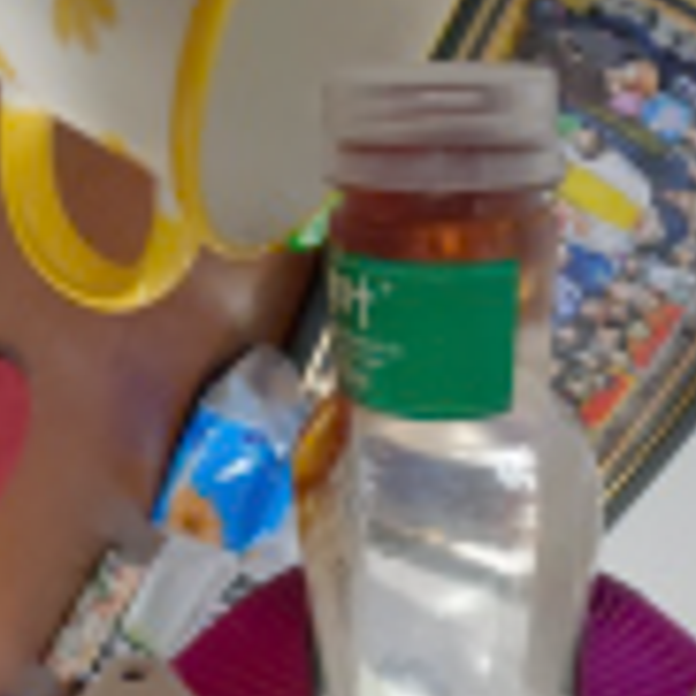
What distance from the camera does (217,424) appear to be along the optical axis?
41.9cm

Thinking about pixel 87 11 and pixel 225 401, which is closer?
pixel 87 11

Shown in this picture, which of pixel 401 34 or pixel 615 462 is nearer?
pixel 401 34

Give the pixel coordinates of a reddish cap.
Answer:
(447, 141)

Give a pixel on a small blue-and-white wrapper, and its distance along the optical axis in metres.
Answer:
(217, 493), 0.459 metres

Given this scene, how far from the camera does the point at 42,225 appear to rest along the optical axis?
134 mm

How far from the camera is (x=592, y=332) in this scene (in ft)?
1.687

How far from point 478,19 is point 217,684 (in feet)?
1.403

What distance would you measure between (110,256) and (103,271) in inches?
4.52

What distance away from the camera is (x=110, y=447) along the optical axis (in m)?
0.337

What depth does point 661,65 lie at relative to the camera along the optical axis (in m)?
0.398

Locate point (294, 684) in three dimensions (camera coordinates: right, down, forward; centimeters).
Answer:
(-1.1, 5.6, 10.2)

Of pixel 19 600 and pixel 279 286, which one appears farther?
pixel 279 286

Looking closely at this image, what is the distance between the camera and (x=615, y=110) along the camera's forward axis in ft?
1.388

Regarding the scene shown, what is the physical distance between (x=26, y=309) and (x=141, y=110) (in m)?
0.153

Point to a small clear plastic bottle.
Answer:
[455, 531]

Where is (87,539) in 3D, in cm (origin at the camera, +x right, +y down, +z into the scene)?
(-15.9, 11.5, 37.0)

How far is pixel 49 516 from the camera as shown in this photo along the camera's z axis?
304 mm

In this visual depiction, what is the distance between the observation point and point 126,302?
0.430 feet
